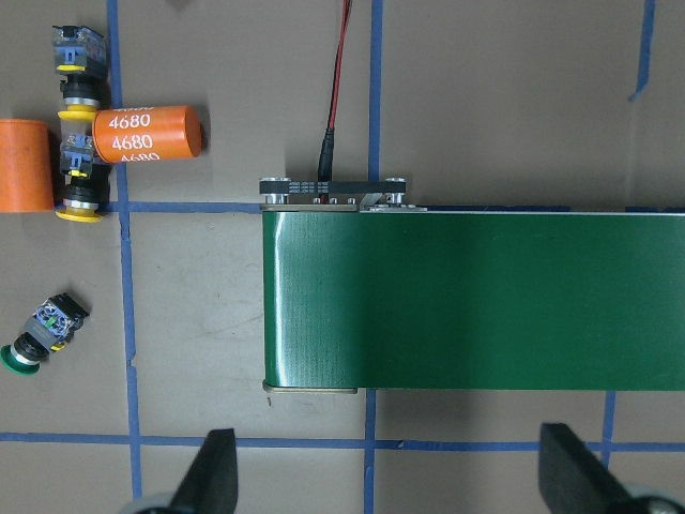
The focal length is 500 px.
<question>what is distance of the orange cylinder near column 149, row 134 to the camera
[inches] Number only.</question>
<answer>16.7</answer>
<question>Depth reading at the spot at column 92, row 466? [inches] Number only.</question>
<answer>20.2</answer>
<question>please estimate depth for the spot at column 604, row 354
[inches] Number only.</question>
<answer>16.3</answer>
<question>I want to know how far the spot at column 435, row 320 is from the camera. [inches] Number only.</question>
<answer>16.2</answer>
<question>nearer the camera? the spot at column 335, row 322 or the spot at column 162, row 462</question>
<answer>spot at column 335, row 322</answer>
<question>Let me know the depth of the spot at column 310, row 137. [inches] Number only.</question>
<answer>18.2</answer>
<question>From where this photo was taken, how far away is the spot at column 432, row 449? [inches] Number only.</question>
<answer>19.9</answer>
